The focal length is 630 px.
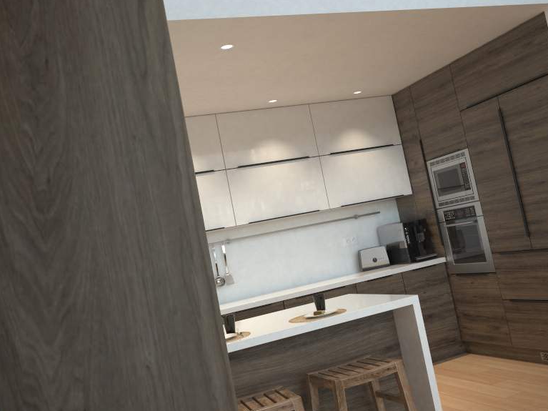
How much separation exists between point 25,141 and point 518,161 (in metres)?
4.43

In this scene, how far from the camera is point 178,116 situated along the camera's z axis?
1.90 ft

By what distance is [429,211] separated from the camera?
561cm

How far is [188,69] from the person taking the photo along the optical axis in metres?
3.88

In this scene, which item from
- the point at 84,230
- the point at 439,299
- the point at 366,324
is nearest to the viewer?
the point at 84,230

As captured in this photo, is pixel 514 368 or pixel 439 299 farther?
pixel 439 299

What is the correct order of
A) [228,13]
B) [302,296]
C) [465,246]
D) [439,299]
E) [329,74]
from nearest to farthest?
[228,13]
[329,74]
[302,296]
[439,299]
[465,246]

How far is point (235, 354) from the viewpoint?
3167mm

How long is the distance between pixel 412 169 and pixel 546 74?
1803 mm

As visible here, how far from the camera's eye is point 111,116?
558 mm

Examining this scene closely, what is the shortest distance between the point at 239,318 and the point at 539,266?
222 cm

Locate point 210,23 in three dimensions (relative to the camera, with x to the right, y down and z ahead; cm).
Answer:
(-32, -91, 317)

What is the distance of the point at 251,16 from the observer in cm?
318

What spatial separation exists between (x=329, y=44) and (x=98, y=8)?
3477mm

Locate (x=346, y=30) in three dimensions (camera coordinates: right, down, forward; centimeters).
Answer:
(42, -103, 368)

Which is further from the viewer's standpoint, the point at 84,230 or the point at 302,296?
the point at 302,296

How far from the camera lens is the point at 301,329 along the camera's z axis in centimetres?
306

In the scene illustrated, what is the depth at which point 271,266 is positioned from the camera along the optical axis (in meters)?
5.59

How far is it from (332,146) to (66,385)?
515 cm

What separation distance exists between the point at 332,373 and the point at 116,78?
2.70 metres

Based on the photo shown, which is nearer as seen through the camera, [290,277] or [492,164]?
[492,164]

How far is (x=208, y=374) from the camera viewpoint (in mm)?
560

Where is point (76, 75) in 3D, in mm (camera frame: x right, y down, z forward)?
(-171, -113, 552)
